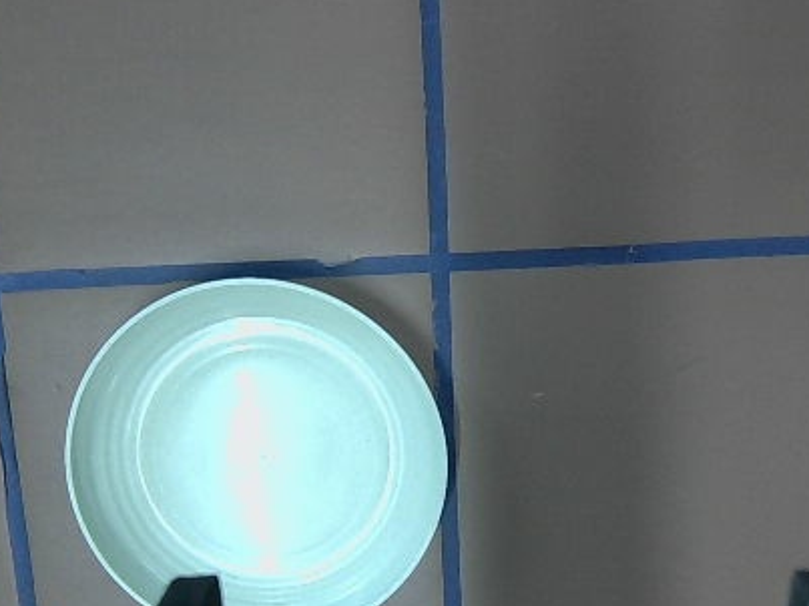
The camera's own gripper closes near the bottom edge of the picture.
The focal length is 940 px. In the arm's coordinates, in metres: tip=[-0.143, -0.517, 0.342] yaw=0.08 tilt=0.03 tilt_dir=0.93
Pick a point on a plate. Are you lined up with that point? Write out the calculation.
Plate: at (253, 462)
Going straight down, the gripper lands at: (458, 326)
Offset right in the image ≈ -0.111 m
Offset up in the image ≈ -0.071 m
Image right, in the arm's axes = (cos(yaw), sin(yaw)) = (cos(0.08), sin(0.08)) = (0.997, 0.080)
Image up, in the arm's axes = (-sin(yaw), cos(yaw)) = (-0.080, 0.997)
Move = offset right * image right + offset up * image up = -0.111 * (0.997, 0.080) + (-0.071) * (-0.080, 0.997) = (-0.105, -0.080) m
New position = tip + move = (-0.143, -0.517) + (-0.105, -0.080) = (-0.248, -0.597) m
Distance to move = sqrt((-0.105)^2 + (-0.080)^2) = 0.132 m
Lined up (within 0.02 m)? 0.132 >= 0.02, so no
